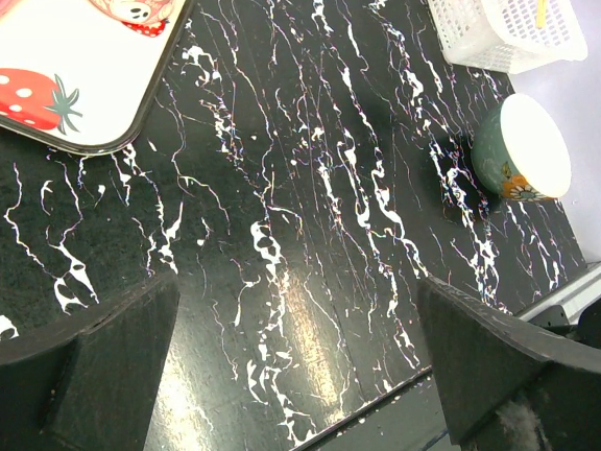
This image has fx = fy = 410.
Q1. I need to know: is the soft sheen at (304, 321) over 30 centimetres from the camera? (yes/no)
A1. Yes.

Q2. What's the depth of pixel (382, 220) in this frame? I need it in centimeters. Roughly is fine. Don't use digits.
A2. Forty-seven centimetres.

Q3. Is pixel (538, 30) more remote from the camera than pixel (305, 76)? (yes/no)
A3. Yes.

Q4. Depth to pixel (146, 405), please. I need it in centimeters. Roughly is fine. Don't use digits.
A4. Twelve centimetres.

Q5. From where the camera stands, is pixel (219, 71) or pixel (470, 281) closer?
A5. Pixel (219, 71).

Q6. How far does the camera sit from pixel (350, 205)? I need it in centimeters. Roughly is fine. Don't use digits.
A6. Forty-five centimetres.

